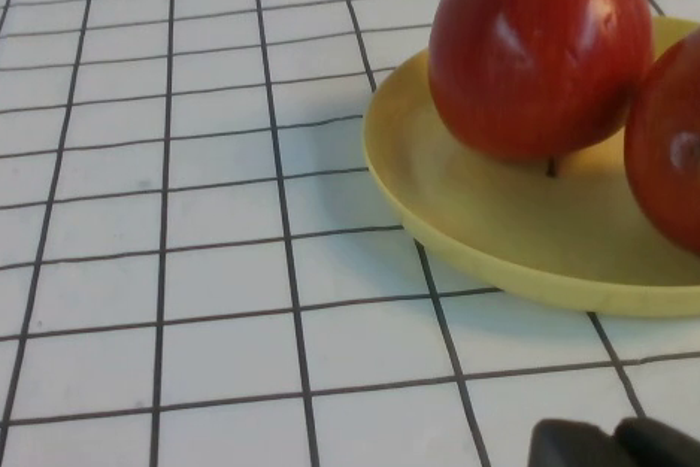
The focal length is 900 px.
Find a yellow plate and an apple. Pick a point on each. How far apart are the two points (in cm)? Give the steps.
Yellow plate: pixel (567, 240), depth ≈ 32.0 cm
Apple: pixel (542, 30), depth ≈ 29.6 cm
Difference in the image plane ≈ 6.9 cm
Depth difference = 32.0 − 29.6 = 2.4 cm
Total distance = √(difference in the image plane² + depth difference²) = √(6.9² + 2.4²) = 7.3 cm
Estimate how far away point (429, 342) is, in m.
0.29
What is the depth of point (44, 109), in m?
0.44
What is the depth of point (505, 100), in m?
0.31
